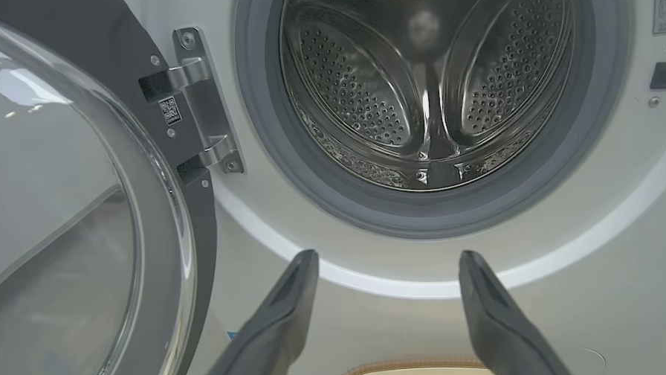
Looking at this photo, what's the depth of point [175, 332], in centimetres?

The depth is 24.0 centimetres.

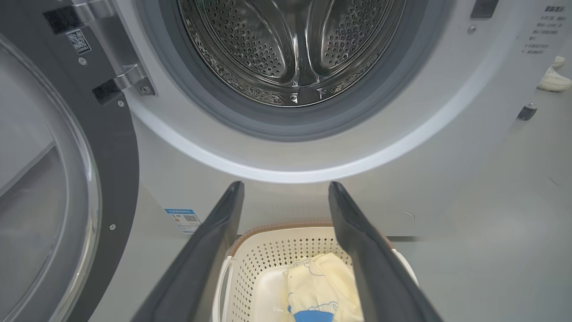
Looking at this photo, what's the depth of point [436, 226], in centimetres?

The depth is 52.4 centimetres.

